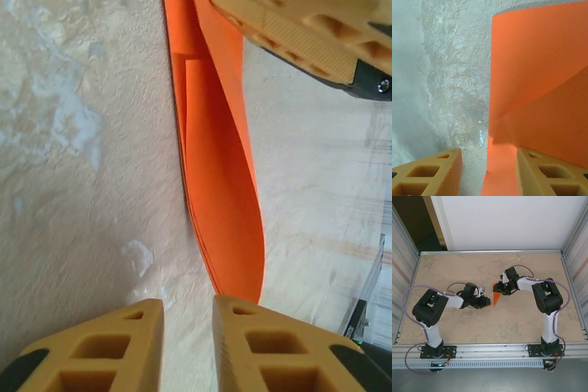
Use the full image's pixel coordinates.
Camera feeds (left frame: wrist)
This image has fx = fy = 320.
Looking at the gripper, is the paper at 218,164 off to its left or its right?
right
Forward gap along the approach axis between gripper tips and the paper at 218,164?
0.035 m
